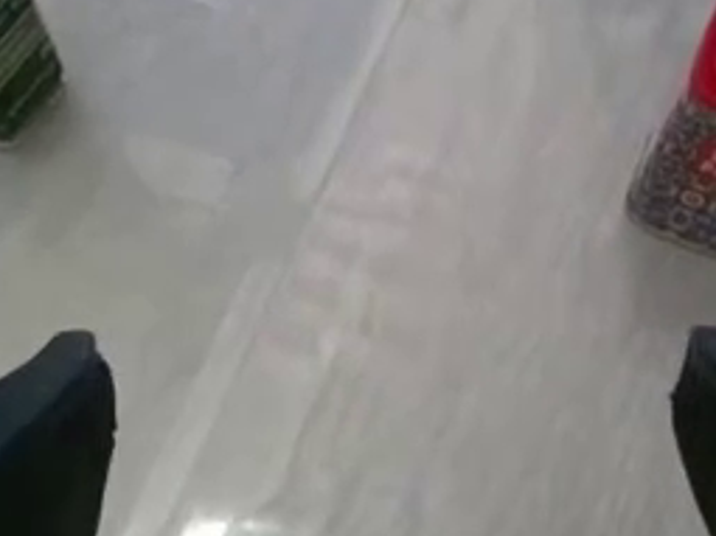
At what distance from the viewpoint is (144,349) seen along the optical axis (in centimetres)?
31.3

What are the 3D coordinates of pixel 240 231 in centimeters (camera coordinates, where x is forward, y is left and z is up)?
(33.3, 4.4, 1.4)

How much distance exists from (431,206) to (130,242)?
11.2 centimetres

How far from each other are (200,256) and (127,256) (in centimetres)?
2.7

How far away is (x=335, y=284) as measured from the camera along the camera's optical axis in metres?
0.32

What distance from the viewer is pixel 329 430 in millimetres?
301

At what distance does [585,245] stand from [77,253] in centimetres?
18.4

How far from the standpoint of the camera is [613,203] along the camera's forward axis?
1.112 ft

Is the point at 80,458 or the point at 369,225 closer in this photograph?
the point at 80,458

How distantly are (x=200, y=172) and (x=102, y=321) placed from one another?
6.8cm

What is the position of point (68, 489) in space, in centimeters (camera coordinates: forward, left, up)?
(8.9, 2.9, -2.2)

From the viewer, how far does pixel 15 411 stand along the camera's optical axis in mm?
82

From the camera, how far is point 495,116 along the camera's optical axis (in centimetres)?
35.5

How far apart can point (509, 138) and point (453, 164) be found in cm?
2.5

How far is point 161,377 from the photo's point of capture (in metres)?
0.31

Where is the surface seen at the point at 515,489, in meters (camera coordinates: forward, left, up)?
(0.294, -0.049, -0.070)

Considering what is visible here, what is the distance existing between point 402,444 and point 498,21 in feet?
0.60

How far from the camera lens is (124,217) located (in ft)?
1.10

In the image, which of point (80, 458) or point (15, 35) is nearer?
point (80, 458)

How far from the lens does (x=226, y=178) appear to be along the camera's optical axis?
343 mm
